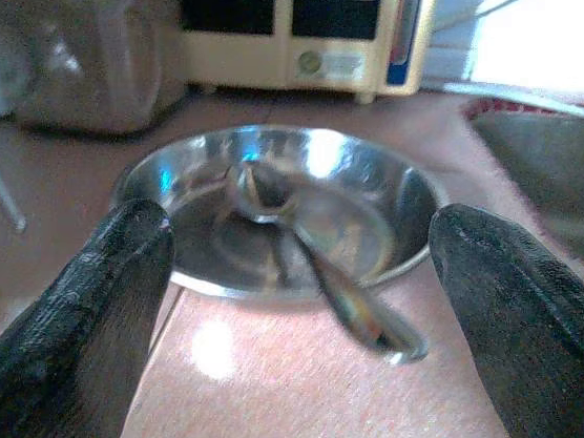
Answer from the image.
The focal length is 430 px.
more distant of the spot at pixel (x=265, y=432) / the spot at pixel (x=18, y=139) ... the spot at pixel (x=18, y=139)
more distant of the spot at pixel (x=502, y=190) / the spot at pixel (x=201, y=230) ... the spot at pixel (x=502, y=190)
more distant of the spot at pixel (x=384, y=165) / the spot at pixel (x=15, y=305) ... the spot at pixel (x=384, y=165)
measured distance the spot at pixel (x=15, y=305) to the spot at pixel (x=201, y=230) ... 89 mm
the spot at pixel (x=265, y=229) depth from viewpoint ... 224 mm
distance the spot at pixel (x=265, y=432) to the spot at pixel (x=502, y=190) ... 234 mm
